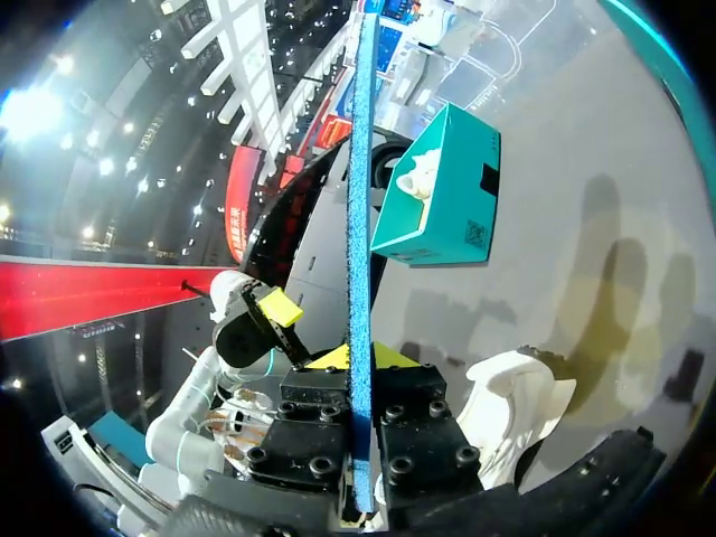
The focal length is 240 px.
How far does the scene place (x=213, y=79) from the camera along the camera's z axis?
3.786 metres

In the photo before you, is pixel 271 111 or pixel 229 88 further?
pixel 271 111

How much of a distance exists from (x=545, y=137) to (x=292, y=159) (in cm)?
705.2

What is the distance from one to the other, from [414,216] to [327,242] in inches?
77.59

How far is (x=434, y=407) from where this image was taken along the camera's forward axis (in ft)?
0.215

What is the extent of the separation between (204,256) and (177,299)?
1532mm

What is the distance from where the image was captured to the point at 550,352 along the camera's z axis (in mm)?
197

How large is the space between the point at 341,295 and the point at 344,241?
2.035 ft

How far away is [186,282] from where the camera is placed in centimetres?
539.9

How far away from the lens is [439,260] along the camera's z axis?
0.506 meters

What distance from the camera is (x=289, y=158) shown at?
20.764ft

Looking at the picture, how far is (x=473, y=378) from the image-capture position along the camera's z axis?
6.97 inches

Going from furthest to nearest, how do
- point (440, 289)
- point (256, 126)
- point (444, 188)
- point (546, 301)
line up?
point (256, 126) > point (440, 289) > point (444, 188) > point (546, 301)

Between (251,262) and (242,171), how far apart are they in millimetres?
4742

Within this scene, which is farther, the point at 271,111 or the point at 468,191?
the point at 271,111

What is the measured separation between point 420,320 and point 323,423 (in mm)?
527

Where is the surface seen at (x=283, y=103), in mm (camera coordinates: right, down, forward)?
(-2508, -4867, 6061)

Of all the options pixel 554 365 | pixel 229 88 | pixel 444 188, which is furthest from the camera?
pixel 229 88

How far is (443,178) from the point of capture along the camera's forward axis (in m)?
0.366

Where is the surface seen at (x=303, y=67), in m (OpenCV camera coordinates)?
(-1.979, -6.340, 5.876)

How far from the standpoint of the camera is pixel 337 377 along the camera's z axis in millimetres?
81

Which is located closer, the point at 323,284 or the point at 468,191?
the point at 468,191

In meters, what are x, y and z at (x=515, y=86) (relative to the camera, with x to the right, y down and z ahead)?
(0.355, -0.398, 0.358)
